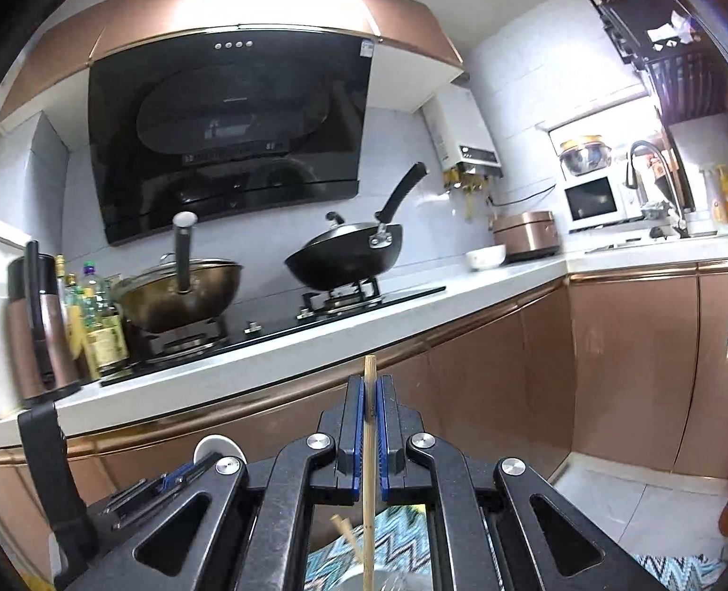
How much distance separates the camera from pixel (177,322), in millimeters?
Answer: 505 millimeters
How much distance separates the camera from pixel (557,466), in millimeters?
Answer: 716 millimeters
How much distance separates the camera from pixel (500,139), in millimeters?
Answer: 1325 millimeters
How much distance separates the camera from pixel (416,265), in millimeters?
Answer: 1173 millimeters
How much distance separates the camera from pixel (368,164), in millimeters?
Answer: 1124 millimeters
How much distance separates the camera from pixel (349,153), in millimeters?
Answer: 911 millimeters
